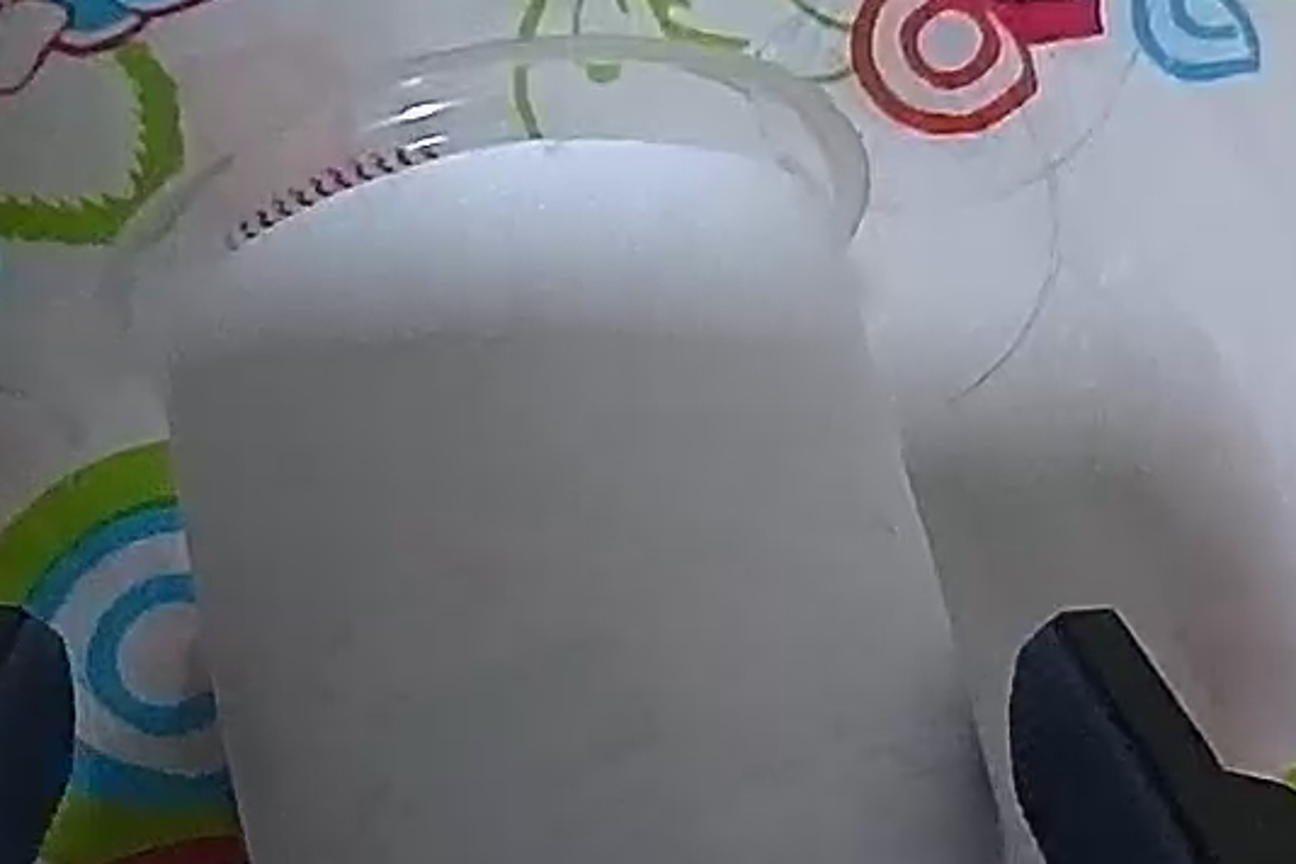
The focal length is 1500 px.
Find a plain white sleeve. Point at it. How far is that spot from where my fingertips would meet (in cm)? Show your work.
Where the fingertips would meet: pixel (550, 652), depth ≈ 12.9 cm
Plain white sleeve: pixel (576, 651), depth ≈ 10.7 cm
Ahead = object depth − fingertip depth = 10.7 − 12.9 = -2.2 cm
Right of the fingertips ≈ 0.2 cm
Down from the fingertips ≈ -0.6 cm
Distance = √(ahead² + right² + down²) = √((-2.2)² + 0.2² + (-0.6)²) = 2.3 cm
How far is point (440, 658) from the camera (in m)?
0.11
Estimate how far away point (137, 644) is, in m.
0.16
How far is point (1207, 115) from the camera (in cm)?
21.1
